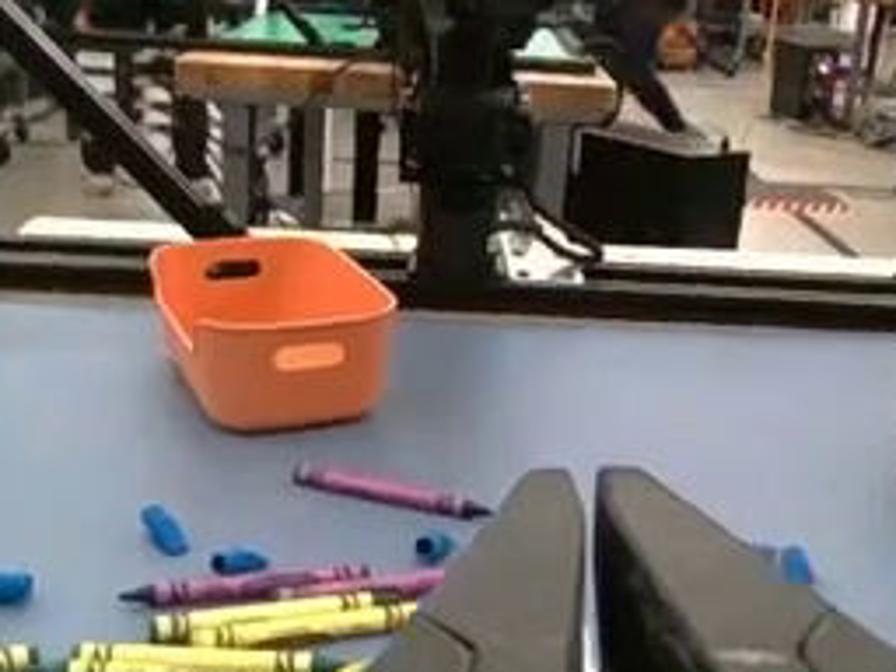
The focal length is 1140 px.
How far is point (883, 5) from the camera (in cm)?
501.0
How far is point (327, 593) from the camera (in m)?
0.425
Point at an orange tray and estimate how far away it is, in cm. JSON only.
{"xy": [257, 288], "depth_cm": 67.9}
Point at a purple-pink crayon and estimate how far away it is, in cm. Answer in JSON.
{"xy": [376, 488], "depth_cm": 50.4}
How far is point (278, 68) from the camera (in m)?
2.071
